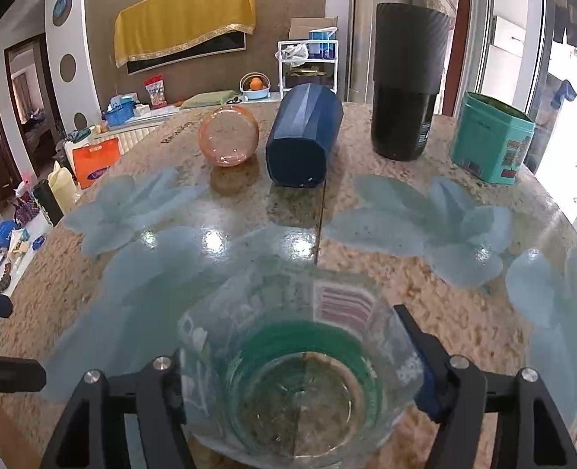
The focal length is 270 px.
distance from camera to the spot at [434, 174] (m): 0.26
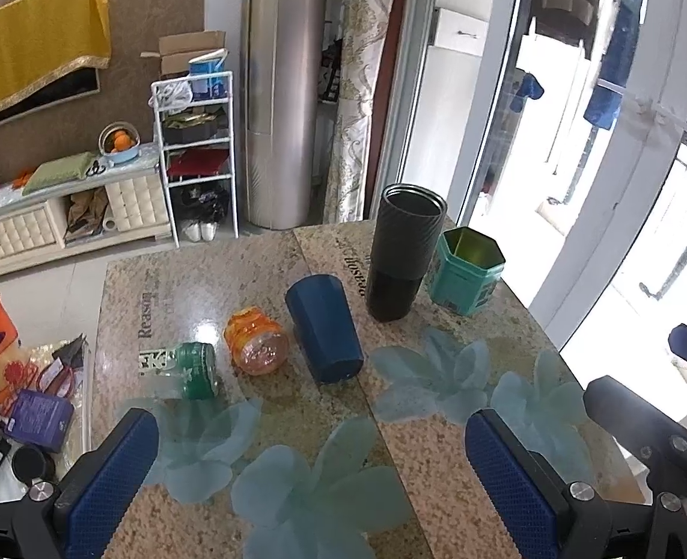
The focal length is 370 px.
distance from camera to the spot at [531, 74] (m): 1.43
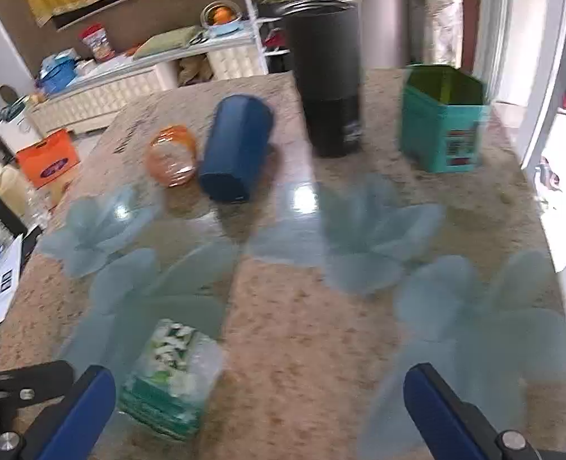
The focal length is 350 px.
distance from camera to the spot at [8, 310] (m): 0.34
